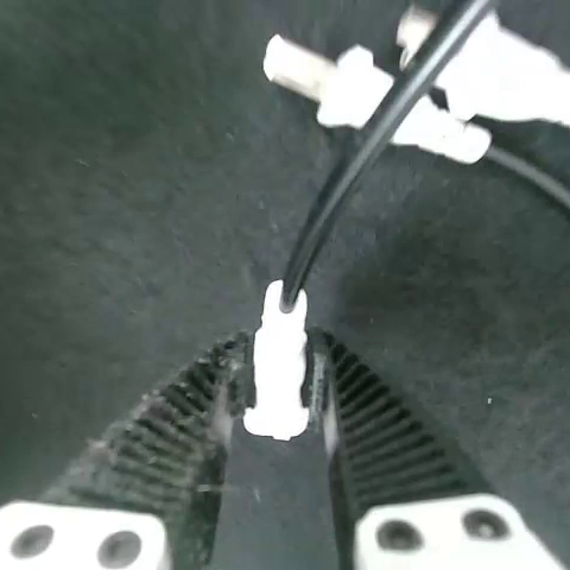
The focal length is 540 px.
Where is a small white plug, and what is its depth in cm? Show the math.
Location: (278, 372)
Edges: (272, 438), (291, 311)
Apparent span = sqrt((291 - 272)**2 + (438 - 311)**2) = 128 px
Actual span ~ 3.1 cm
Depth = focal length * actual span / apparent span = 540 * 3.1 / 128 = 13.1 cm
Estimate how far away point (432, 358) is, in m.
0.16
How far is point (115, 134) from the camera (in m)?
0.14
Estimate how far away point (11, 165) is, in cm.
14.5
